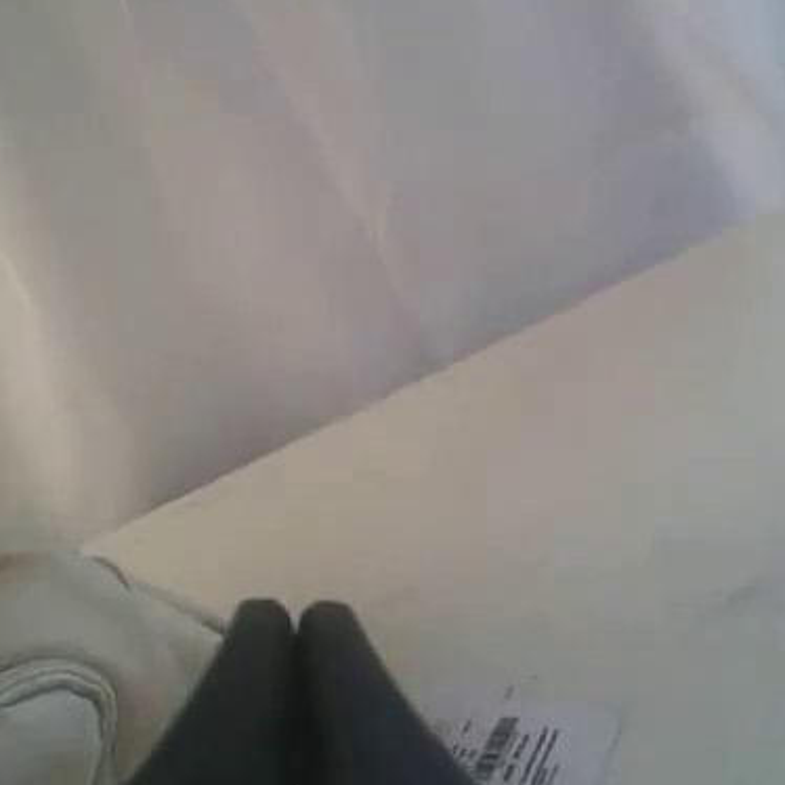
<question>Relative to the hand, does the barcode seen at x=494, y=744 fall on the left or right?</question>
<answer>right</answer>
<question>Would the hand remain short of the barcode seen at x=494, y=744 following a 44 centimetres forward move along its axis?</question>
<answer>no</answer>
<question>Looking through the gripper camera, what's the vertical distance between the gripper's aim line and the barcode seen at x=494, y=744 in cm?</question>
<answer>down 19.2</answer>
